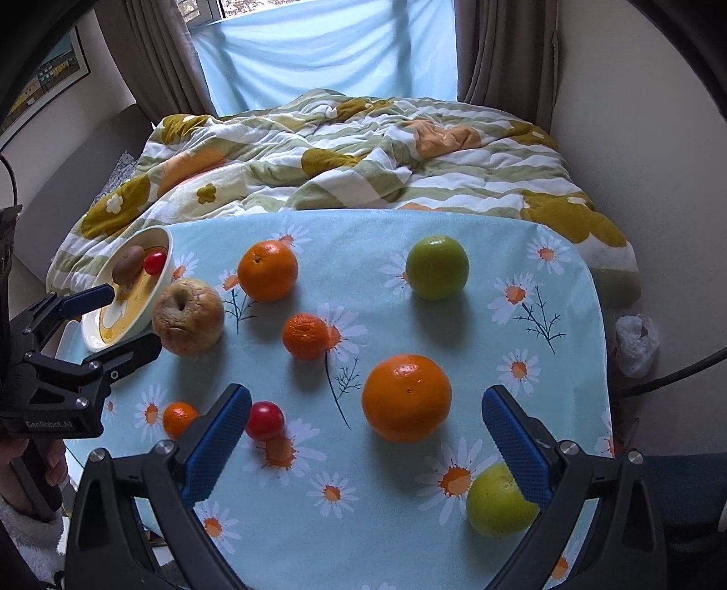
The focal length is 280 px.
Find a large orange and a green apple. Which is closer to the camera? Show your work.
Large orange: pixel (406, 397), depth ≈ 15.6 cm
Green apple: pixel (437, 268), depth ≈ 20.9 cm
Compare the depths: 15.6 < 20.9
Closer to the camera: large orange
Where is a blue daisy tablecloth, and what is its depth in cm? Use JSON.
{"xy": [376, 236], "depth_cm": 28.7}
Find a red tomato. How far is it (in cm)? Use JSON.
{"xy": [265, 420], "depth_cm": 18.0}
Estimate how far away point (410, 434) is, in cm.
15.6
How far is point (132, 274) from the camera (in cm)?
29.1
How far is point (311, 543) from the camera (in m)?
0.150
